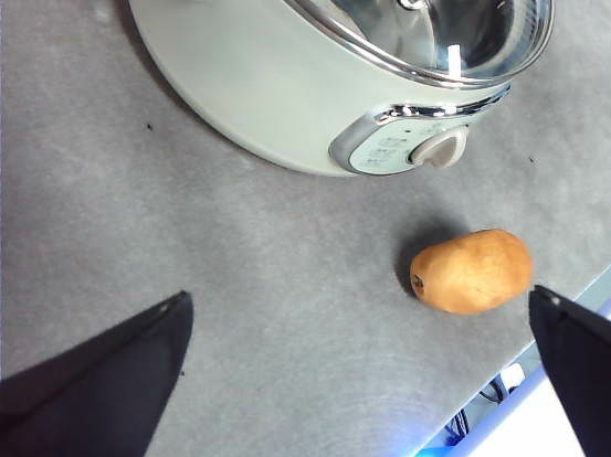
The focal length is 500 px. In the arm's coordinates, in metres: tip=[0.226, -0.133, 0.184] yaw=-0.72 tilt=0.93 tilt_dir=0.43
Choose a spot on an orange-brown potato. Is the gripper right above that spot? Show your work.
Orange-brown potato: pixel (467, 274)
Spot straight below the gripper: (205, 381)
Gap right in the image ≈ 0.154 m
Gap up in the image ≈ 0.071 m
Image right, in the arm's axes = (cos(yaw), sin(yaw)) = (cos(-0.72), sin(-0.72)) = (0.752, -0.659)
Image up, in the arm's axes = (-sin(yaw), cos(yaw)) = (0.659, 0.752)
Move = gap right · image right + gap up · image up = 0.154 · (0.752, -0.659) + 0.071 · (0.659, 0.752) = (0.163, -0.048) m
Target = tip + move = (0.226, -0.133) + (0.163, -0.048) = (0.389, -0.181) m
Length of the move = √(0.163² + (-0.048)²) = 0.170 m
Lined up (within 0.02 m)? 0.170 ≥ 0.02, so no
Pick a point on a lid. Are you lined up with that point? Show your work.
Lid: pixel (448, 12)
Spot straight below the gripper: (205, 381)
Gap right in the image ≈ 0.134 m
Gap up in the image ≈ 0.273 m
Image right, in the arm's axes = (cos(yaw), sin(yaw)) = (cos(-0.72), sin(-0.72)) = (0.752, -0.659)
Image up, in the arm's axes = (-sin(yaw), cos(yaw)) = (0.659, 0.752)
Move = gap right · image right + gap up · image up = 0.134 · (0.752, -0.659) + 0.273 · (0.659, 0.752) = (0.281, 0.117) m
Target = tip + move = (0.226, -0.133) + (0.281, 0.117) = (0.507, -0.016) m
Length of the move = √(0.281² + 0.117²) = 0.304 m
Lined up (within 0.02 m)? 0.304 ≥ 0.02, so no
